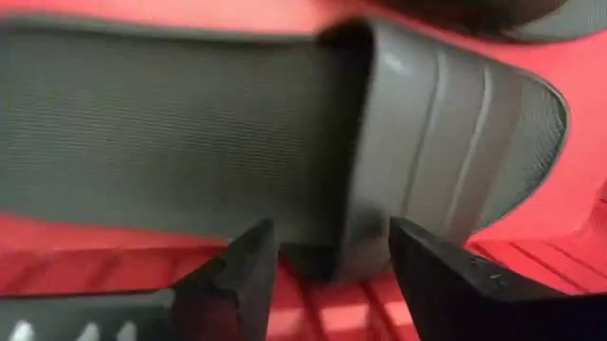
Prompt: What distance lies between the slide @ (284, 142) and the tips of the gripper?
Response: About 0.045 meters.

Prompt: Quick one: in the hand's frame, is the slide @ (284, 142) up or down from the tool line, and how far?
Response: 0.022 meters up.

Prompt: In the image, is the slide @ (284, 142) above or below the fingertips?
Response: Above.

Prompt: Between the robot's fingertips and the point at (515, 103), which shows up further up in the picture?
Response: The point at (515, 103).

